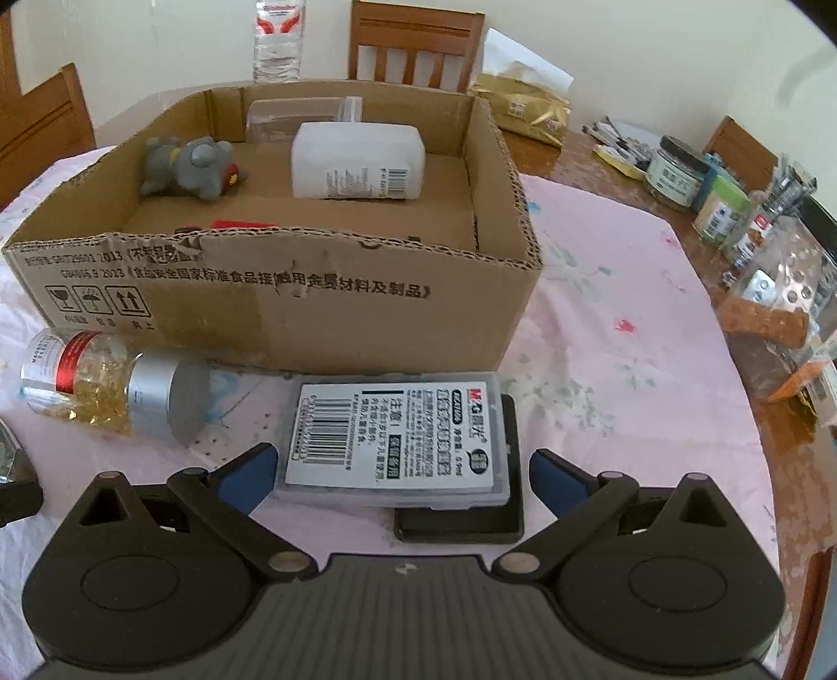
The estimated distance from the grey plush toy at pixel (189, 167) to the barcode label at pixel (397, 439) is 216 mm.
Checking the tissue pack at pixel (523, 105) against the white bottle at pixel (361, 162), the farther from the camera turns out to be the tissue pack.
The estimated distance from the cardboard box at pixel (293, 292) to the tissue pack at pixel (523, 105) is 422 mm.
